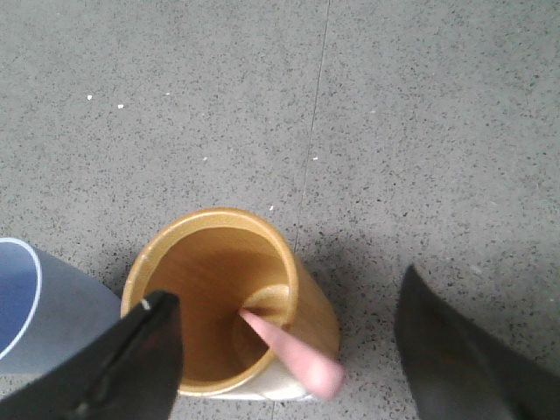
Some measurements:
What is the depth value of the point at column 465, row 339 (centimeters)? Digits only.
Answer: 8.3
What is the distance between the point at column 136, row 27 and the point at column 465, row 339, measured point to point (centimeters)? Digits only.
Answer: 51.2
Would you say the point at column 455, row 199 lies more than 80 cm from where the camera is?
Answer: Nope.
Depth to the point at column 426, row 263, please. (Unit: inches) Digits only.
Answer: 11.7
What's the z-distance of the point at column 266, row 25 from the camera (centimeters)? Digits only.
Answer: 44.1
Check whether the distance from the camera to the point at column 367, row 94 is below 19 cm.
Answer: Nope.
